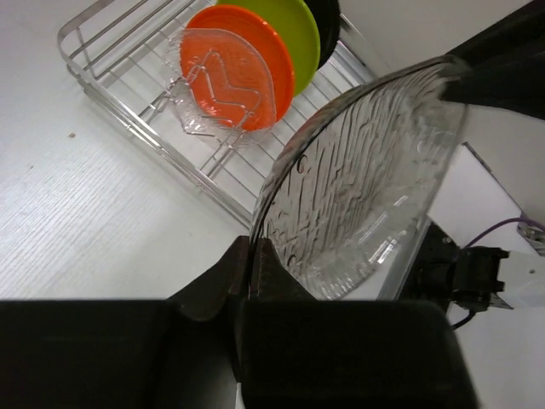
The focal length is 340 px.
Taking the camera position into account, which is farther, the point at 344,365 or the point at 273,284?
the point at 273,284

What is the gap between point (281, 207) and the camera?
14.6cm

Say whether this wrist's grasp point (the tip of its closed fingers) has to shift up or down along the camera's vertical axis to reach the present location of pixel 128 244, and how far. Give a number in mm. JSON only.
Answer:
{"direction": "down", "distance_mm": 26}

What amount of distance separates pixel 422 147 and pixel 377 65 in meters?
0.53

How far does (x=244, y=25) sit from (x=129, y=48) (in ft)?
0.56

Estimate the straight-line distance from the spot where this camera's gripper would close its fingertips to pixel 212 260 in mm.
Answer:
294

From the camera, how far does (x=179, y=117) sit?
0.44 meters

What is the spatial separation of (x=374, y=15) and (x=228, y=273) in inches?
25.01

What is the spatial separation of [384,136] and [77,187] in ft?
1.14

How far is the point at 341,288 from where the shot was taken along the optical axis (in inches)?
8.31

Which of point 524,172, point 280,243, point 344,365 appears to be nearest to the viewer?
point 344,365

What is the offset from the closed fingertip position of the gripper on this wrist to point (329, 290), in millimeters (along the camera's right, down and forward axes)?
(44, 34, 55)

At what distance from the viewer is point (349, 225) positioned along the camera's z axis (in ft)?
0.64

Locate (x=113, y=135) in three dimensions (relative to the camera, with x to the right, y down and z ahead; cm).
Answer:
(-18.5, -8.8, 40.5)

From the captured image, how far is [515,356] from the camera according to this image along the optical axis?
0.66 metres

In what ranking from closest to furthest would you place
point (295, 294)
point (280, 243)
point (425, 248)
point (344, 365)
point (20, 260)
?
point (344, 365), point (295, 294), point (280, 243), point (20, 260), point (425, 248)

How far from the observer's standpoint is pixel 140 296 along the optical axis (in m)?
0.39

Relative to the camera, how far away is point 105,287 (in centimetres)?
37.4

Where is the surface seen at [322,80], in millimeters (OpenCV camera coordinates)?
(93, -211, 554)

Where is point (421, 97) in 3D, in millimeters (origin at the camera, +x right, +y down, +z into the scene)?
(77, -54, 164)

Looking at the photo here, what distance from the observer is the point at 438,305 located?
22.26 inches

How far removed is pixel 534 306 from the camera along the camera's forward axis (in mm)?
418

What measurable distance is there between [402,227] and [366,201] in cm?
4.9

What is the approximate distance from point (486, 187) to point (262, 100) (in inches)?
22.18

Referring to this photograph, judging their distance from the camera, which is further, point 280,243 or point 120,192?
point 120,192

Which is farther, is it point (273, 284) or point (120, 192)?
point (120, 192)

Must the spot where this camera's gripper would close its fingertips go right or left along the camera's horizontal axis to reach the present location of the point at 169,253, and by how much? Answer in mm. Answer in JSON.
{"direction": "left", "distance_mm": 114}
